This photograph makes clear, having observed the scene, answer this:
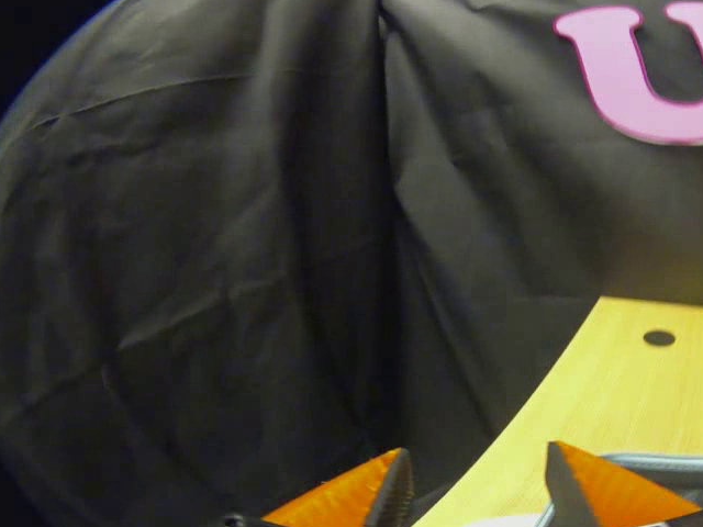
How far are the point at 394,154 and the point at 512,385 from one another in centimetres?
64.8

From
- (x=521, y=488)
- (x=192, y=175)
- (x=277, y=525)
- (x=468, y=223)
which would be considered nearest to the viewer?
(x=277, y=525)

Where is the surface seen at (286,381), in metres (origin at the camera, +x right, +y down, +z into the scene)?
(-0.113, 0.202, 0.524)

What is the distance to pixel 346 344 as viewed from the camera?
1.980 feet

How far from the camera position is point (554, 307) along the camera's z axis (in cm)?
61.5

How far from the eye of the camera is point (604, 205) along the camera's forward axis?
477 mm

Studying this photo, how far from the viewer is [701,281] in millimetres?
368

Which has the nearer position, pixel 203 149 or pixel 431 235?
pixel 203 149

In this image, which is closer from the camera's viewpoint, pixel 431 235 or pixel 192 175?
pixel 192 175

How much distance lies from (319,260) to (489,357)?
456mm

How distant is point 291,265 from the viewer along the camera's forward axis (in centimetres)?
55.2

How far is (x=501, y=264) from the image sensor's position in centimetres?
66.1

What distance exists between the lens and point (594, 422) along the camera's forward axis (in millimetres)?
274

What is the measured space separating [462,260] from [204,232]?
1.630 ft

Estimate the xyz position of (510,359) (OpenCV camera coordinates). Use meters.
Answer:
(0.344, 0.242, 0.690)

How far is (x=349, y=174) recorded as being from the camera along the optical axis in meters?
0.63

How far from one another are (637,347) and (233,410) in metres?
0.61

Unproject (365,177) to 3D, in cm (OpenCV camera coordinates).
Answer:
(1.8, -18.5, 65.3)

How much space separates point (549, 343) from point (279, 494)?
639mm

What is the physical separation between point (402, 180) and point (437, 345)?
16.20 inches

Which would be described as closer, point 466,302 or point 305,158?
point 305,158

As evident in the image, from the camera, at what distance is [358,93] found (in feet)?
2.11

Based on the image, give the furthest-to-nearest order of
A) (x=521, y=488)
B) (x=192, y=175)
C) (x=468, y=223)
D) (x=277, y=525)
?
(x=468, y=223) → (x=192, y=175) → (x=521, y=488) → (x=277, y=525)
